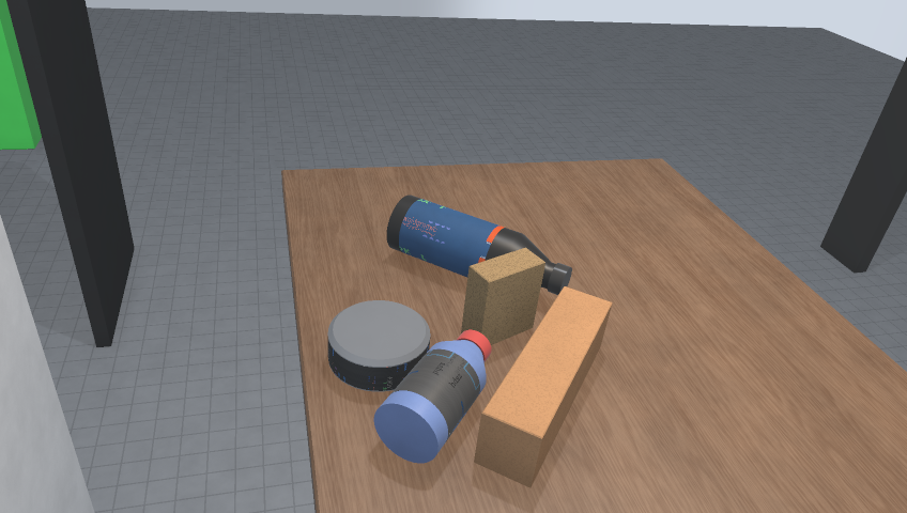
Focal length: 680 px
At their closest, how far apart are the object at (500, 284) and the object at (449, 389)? ~24 millimetres
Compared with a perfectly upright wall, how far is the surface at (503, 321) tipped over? ~0°
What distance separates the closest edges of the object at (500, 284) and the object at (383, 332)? ~41 millimetres
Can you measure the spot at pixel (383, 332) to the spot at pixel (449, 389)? ~93 millimetres
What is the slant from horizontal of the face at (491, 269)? ~0°
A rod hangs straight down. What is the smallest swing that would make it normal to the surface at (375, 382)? ~90°
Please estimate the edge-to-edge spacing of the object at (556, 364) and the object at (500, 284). ~19 millimetres
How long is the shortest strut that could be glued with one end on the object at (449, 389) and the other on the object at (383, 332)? ~4 millimetres
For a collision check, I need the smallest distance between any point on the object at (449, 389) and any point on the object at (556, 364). ~18 millimetres
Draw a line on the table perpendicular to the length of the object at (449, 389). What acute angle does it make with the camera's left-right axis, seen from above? ~24°
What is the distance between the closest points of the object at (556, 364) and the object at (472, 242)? ~26 millimetres
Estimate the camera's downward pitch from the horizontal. ~33°
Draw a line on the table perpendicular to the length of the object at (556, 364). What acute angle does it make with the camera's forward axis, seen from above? ~64°
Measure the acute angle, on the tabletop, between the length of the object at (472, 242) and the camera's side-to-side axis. ~29°
